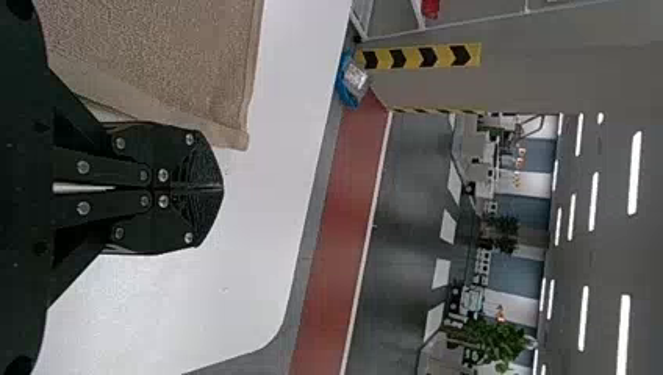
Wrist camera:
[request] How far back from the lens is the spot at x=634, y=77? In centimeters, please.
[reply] Maybe 183.7 centimeters.
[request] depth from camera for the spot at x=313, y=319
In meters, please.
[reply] 2.346 meters.
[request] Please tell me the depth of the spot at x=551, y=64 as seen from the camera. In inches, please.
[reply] 73.4 inches.
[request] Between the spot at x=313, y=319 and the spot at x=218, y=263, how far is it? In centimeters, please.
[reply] It comes to 221.9 centimeters.
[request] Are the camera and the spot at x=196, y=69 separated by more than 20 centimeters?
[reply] yes
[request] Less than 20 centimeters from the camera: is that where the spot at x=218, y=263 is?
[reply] no
